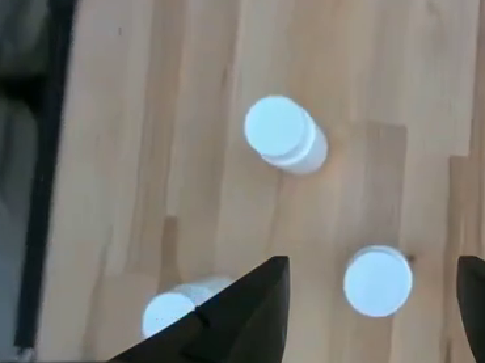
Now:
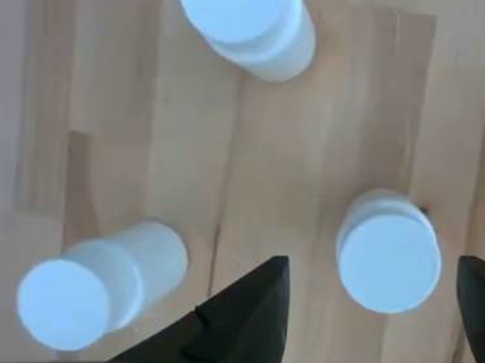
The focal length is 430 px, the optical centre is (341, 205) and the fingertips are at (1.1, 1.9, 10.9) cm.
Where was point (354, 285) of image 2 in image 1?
[357, 299]
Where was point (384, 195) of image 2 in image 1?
[379, 248]
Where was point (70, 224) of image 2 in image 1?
[162, 280]
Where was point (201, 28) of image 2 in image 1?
[256, 147]
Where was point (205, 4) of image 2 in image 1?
[259, 133]
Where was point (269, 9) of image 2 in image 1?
[296, 135]
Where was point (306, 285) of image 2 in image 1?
[330, 319]
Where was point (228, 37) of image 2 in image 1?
[272, 151]
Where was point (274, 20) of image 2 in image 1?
[299, 136]
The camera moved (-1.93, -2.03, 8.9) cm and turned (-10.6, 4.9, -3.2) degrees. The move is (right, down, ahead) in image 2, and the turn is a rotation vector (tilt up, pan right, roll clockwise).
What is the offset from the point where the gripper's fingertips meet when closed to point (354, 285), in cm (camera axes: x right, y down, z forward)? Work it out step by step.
Match in image 1: (357, 299)
Lens distortion: small
Without the rotation = (357, 299) rotated by (10.6, -4.9, 3.2) degrees = (317, 218)
Parallax in y = 218 - 285 = -67 px
Pixels from centre = 218 - 205 = 13 px
Depth = (focal length * move down - pixels from centre * move ahead) / parallax = (430 * (-2.03) - 13 * 8.9) / (-67) = (-872.9 - 115.7) / (-67) = -988.6 / (-67) = 14.8 cm
Right of the camera = (x - centre x) * depth / focal length = (354 - 341) * 14.8 / 430 = 0.4 cm
Down from the camera = (y - centre y) * depth / focal length = (285 - 205) * 14.8 / 430 = 2.8 cm
Offset = (right, down, depth) - fingertips = (0.4, 2.8, 14.8) - (1.1, 1.9, 10.9) = (-0.7, 0.9, 3.9) cm
Would the fingertips close on that exact spot? no
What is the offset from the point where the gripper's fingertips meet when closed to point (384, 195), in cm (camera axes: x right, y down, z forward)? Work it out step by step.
Match in image 1: (379, 248)
Lens distortion: small
Without the rotation = (379, 248) rotated by (10.6, -4.9, 3.2) degrees = (342, 169)
Parallax in x = 342 - 384 = -42 px
Pixels from centre = 342 - 341 = 1 px
Depth = (focal length * move right - pixels from centre * move ahead) / parallax = (430 * (-1.93) - 1 * 8.9) / (-42) = (-829.9 - 8.9) / (-42) = -838.8 / (-42) = 20.0 cm
Right of the camera = (x - centre x) * depth / focal length = (384 - 341) * 20.0 / 430 = 2.0 cm
Down from the camera = (y - centre y) * depth / focal length = (195 - 205) * 20.0 / 430 = -0.5 cm
Offset = (right, down, depth) - fingertips = (2.0, -0.5, 20.0) - (1.1, 1.9, 10.9) = (0.9, -2.4, 9.1) cm
Would the fingertips close on that exact spot? no
